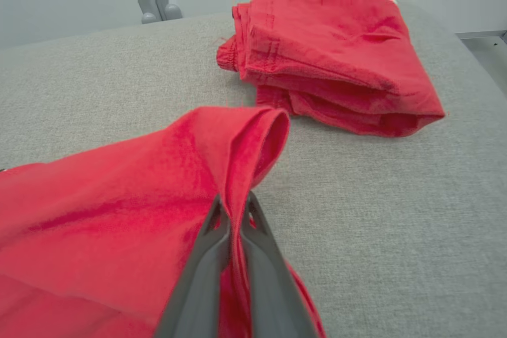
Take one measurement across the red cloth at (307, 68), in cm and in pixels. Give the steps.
Real size ~ 14.1 cm
Opposite edges: (223, 68), (423, 68)
Apparent size = 423 - 223 = 200 px
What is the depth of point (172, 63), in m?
0.26
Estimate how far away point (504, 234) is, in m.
0.14
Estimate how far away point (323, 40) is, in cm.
17.8
